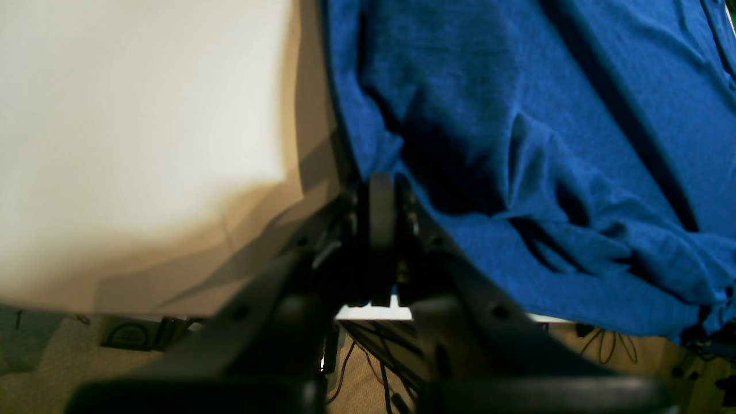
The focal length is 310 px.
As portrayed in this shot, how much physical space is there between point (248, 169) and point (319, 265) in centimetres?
6.4

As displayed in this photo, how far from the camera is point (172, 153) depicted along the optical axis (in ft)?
0.374

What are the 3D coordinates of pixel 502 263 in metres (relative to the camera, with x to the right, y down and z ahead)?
(0.065, 0.027, 0.157)

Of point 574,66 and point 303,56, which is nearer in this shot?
point 303,56

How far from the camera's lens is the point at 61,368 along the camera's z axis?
2.249ft

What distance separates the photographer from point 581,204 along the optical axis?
16.3 centimetres

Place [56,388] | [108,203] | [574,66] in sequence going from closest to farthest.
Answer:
[108,203] < [574,66] < [56,388]

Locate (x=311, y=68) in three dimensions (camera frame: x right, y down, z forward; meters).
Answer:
(-0.027, -0.061, 0.134)

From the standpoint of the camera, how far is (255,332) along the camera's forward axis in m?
0.058

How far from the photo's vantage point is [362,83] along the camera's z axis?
0.129 meters

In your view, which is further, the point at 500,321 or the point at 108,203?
the point at 108,203

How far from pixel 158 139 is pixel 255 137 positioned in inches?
1.31

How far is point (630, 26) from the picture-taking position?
222 mm

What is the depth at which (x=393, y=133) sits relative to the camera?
0.442 feet

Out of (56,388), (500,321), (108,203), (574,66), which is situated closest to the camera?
(500,321)

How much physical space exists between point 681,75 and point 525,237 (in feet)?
0.750

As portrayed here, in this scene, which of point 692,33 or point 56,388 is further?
point 56,388

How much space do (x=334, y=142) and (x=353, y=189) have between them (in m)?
0.040

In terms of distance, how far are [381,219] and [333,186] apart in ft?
0.156

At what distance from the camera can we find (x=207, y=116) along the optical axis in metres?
0.119

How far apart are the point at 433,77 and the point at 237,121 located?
0.267ft

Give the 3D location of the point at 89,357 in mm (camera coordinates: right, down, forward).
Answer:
(-656, 339, 707)

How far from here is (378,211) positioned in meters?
0.099
